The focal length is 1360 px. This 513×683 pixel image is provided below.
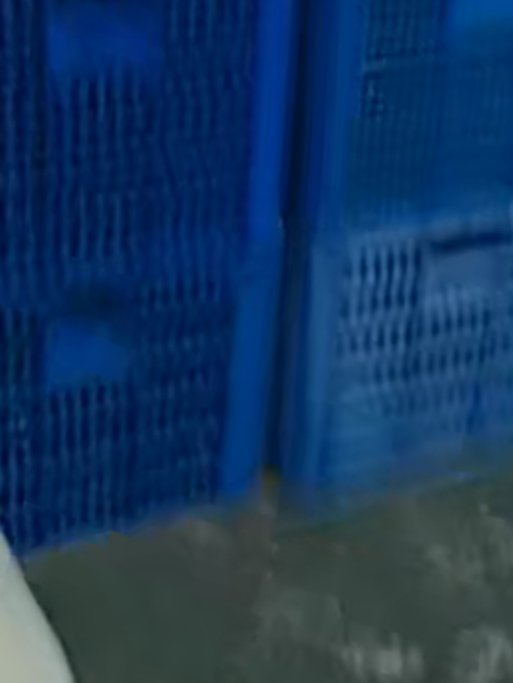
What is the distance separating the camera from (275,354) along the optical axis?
5.494 feet

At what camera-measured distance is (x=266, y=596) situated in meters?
1.615

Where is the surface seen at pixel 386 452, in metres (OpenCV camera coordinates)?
(0.173, 0.144, 1.843)

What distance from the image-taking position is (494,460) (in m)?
1.947

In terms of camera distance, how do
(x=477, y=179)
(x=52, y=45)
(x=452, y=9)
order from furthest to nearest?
(x=477, y=179)
(x=452, y=9)
(x=52, y=45)

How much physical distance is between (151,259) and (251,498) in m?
0.362

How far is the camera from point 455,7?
1460mm

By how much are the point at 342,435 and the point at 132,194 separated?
0.505 metres

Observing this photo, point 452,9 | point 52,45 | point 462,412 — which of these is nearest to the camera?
point 52,45

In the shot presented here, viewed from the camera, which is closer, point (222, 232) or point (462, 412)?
point (222, 232)

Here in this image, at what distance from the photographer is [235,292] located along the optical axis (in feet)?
5.152

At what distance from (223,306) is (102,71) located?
14.25 inches

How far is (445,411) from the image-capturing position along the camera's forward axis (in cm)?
186.0

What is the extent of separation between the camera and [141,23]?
1.309 m

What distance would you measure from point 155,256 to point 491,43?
45.8cm

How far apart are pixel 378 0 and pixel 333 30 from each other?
59 mm

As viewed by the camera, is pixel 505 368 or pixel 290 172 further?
pixel 505 368

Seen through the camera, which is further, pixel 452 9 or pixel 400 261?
pixel 400 261

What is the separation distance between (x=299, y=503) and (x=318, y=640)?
0.640 feet

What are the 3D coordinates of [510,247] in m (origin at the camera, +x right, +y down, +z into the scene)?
(0.327, -0.121, 1.752)

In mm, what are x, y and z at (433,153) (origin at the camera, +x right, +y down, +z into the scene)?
(209, -221, 1590)

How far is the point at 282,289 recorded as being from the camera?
5.350 ft

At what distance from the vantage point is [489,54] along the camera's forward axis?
5.073 ft
